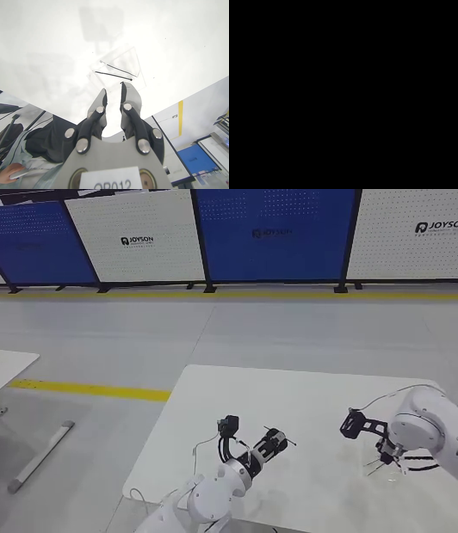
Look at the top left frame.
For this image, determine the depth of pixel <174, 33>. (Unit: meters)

That's 0.166 meters.

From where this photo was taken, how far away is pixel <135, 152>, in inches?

About 2.6 inches from the camera.

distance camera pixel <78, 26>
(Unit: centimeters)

Approximately 12.8 centimeters.

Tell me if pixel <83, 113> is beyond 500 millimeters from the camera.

no

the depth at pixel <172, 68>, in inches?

Approximately 8.7 inches.

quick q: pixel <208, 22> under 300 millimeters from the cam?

yes

